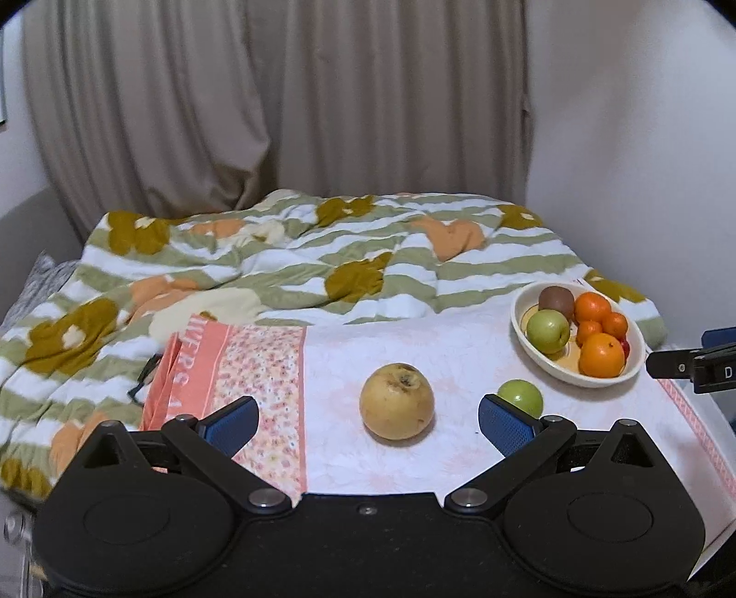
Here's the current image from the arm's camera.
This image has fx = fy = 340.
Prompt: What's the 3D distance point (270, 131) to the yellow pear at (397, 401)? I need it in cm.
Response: 126.7 centimetres

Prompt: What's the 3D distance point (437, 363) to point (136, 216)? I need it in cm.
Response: 108.9 centimetres

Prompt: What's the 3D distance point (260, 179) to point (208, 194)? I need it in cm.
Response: 22.2 centimetres

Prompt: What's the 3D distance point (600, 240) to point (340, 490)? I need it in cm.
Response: 114.2 centimetres

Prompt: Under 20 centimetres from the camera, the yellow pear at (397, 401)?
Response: nope

